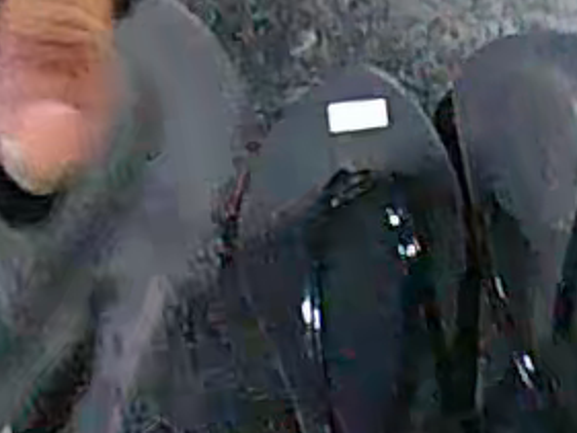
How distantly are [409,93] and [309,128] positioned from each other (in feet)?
0.15

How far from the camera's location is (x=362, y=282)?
19.35 inches

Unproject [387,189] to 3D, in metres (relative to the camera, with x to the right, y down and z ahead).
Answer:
(0.042, -0.011, 0.498)

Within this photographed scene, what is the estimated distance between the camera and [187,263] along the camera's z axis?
19.24 inches

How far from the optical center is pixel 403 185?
1.637 feet

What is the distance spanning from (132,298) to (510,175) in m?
0.17

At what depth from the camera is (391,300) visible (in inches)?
19.27

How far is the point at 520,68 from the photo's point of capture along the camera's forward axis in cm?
51.2

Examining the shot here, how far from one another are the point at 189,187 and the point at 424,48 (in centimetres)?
12.0

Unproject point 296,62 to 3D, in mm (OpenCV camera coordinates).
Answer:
(4, -67, 513)

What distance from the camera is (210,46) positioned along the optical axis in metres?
0.51

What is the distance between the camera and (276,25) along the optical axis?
0.52 m

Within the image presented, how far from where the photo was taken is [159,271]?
48.6cm

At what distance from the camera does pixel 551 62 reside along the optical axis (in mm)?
513

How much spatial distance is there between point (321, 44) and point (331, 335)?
128 mm

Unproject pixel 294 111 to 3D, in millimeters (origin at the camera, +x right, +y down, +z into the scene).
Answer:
(3, -45, 505)

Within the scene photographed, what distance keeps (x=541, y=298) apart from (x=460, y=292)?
1.35 inches

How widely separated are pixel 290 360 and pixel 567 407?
0.383 feet
